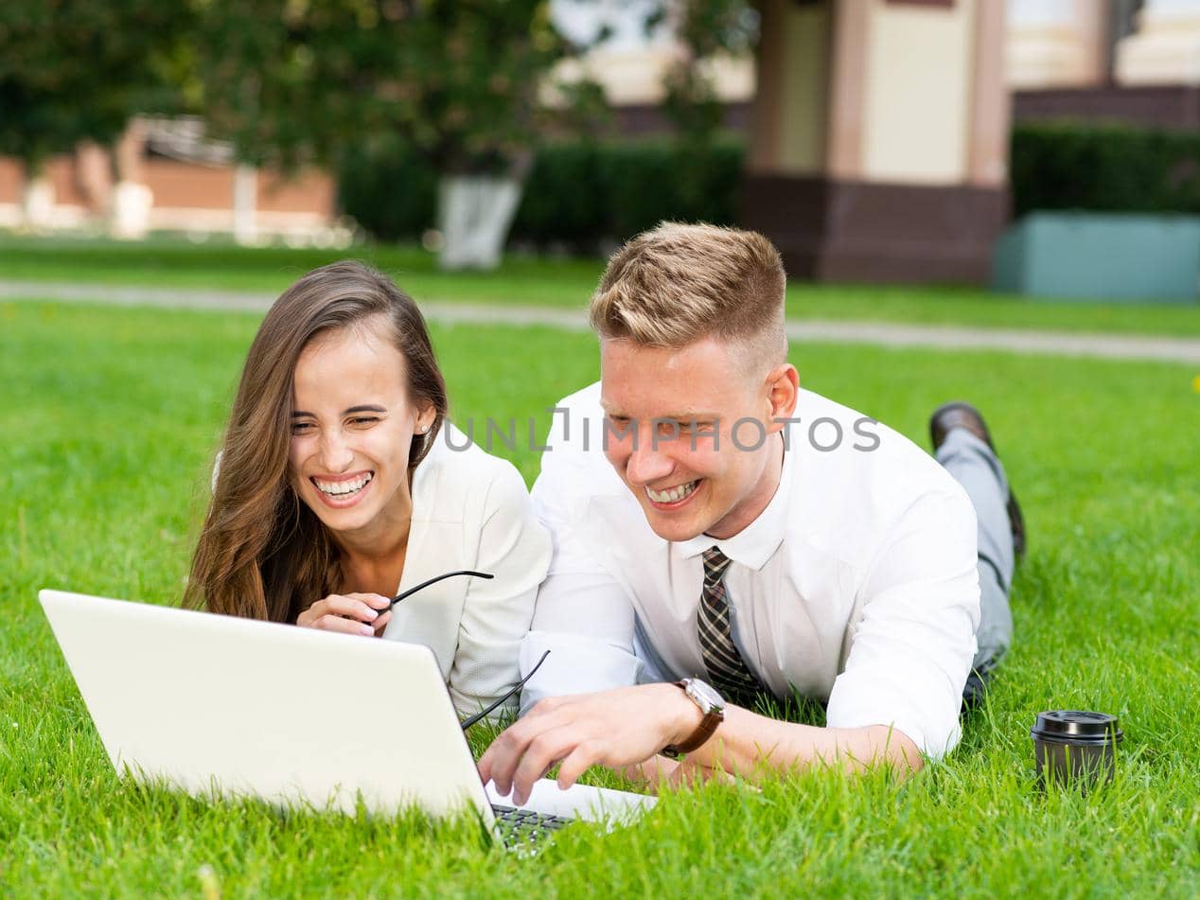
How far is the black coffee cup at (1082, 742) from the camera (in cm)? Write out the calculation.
Opposite edges: (1030, 735), (1123, 735)
True size ≈ 15.4 cm
Apparent size = 1123 - 1030 = 93 px
Focal length ≈ 1780 px
Depth = focal length * true size / apparent size = 1780 * 15.4 / 93 = 294.8 cm
